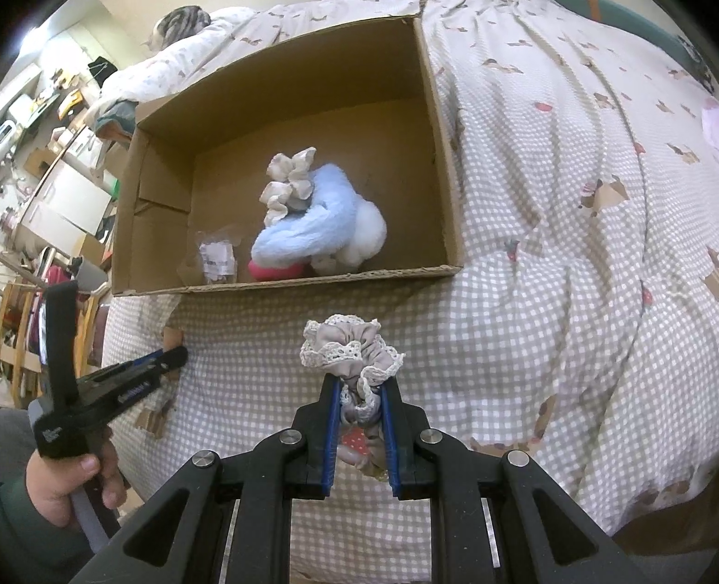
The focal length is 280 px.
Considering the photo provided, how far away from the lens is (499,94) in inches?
9.61

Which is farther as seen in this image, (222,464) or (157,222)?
(157,222)

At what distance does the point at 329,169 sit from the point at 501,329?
154mm

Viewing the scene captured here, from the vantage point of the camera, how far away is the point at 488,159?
0.227 metres

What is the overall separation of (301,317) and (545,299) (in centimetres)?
17.1

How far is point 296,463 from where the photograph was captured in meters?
0.068

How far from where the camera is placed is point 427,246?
0.210 metres

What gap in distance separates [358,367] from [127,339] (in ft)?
1.104

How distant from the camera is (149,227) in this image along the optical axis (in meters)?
0.230

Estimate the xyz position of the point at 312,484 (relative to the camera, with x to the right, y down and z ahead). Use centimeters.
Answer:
(-1.2, 5.0, 6.1)

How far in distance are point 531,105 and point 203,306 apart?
0.410 m

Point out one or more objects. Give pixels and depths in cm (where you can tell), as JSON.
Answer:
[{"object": "white fluffy ball", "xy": [365, 232], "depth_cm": 17.1}, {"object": "beige lace-trimmed scrunchie", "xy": [349, 351]}, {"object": "pink cloth", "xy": [716, 125]}, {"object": "cream scrunchie", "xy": [289, 185], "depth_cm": 18.0}, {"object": "pink soft toy", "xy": [273, 270]}, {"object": "checked bedspread", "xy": [547, 269], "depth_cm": 17.2}]

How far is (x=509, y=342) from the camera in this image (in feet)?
0.495

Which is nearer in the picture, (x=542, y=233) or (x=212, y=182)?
(x=542, y=233)

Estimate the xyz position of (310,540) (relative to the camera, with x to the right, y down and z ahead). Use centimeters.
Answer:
(-3.5, 17.3, 14.0)

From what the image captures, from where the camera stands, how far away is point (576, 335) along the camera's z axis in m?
0.136

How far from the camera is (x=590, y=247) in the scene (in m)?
0.167

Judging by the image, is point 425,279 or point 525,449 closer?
point 525,449
